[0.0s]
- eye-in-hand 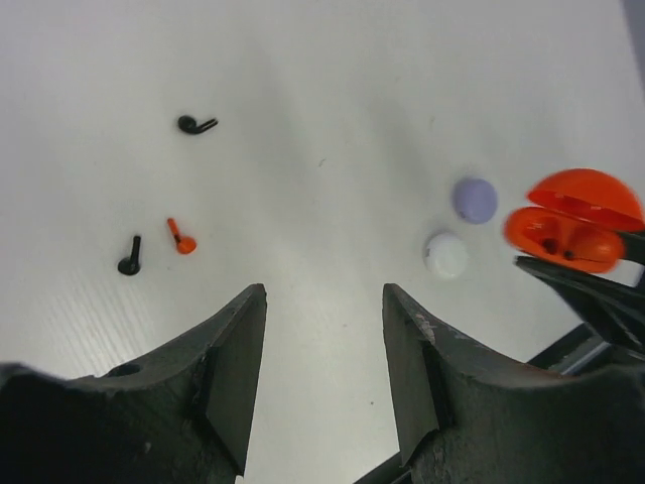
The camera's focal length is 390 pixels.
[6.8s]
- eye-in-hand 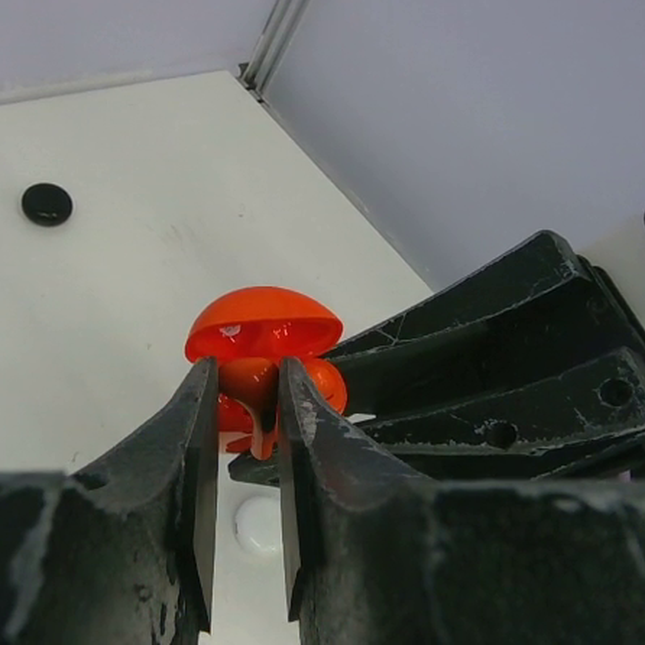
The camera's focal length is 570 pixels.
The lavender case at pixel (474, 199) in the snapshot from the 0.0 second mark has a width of 50 mm.
